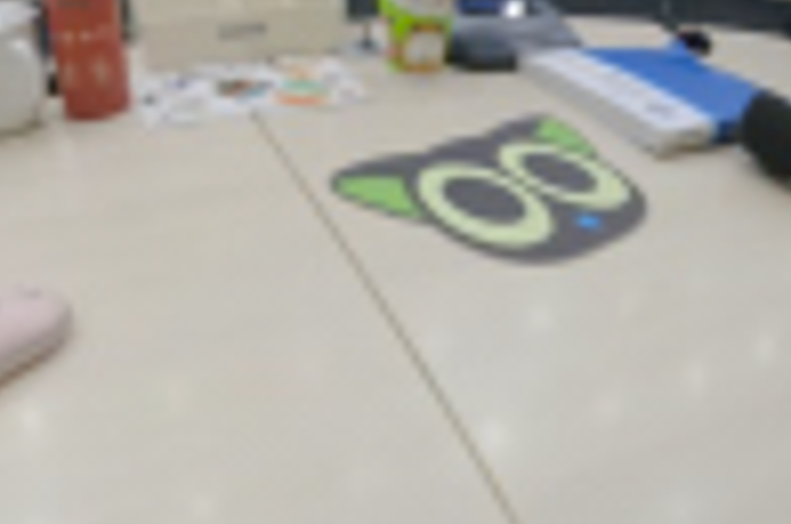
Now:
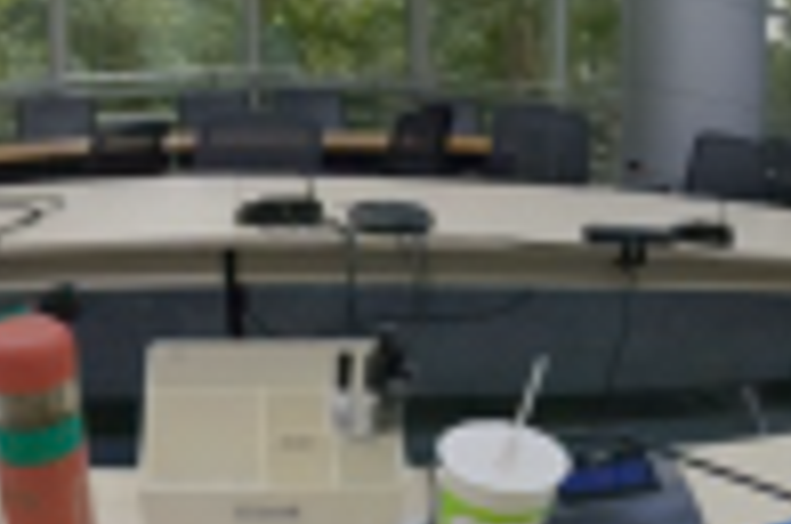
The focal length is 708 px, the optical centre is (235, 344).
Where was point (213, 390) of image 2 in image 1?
out of view
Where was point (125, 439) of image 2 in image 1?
hidden
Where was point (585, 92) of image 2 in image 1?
out of view
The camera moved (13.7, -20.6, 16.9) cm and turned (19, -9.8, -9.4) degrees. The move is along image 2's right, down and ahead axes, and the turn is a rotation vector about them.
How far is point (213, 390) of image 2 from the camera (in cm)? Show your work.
Same point in image 1: out of view, so can't triangulate
Estimated depth ≈ 63.1 cm
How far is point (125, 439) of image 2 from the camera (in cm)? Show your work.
Same point in image 1: hidden, so can't triangulate
Estimated depth ≈ 198.4 cm
